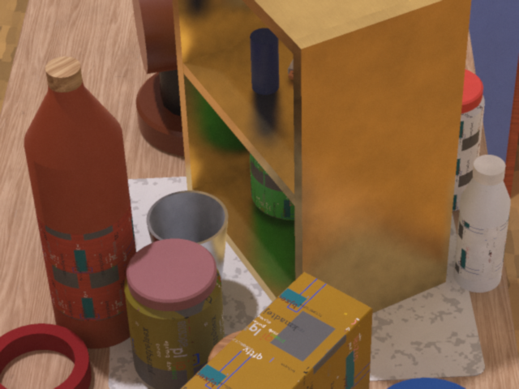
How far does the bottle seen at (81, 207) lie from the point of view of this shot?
4.1ft
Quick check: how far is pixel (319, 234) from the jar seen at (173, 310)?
0.5ft
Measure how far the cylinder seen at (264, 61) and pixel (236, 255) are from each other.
0.8ft
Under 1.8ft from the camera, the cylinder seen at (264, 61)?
No
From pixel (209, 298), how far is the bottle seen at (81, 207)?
0.5ft
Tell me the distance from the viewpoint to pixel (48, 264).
4.4ft
